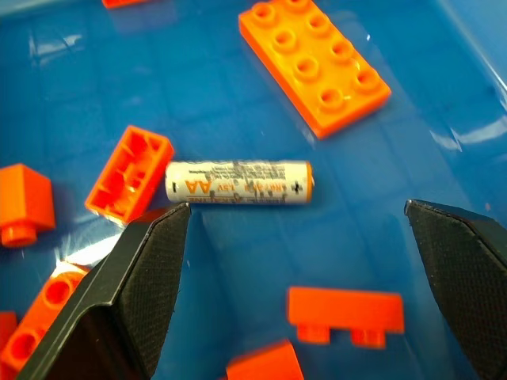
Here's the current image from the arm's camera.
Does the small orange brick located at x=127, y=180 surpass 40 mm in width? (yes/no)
no
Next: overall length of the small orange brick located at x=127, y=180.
33 mm
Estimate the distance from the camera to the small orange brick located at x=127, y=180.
109 mm
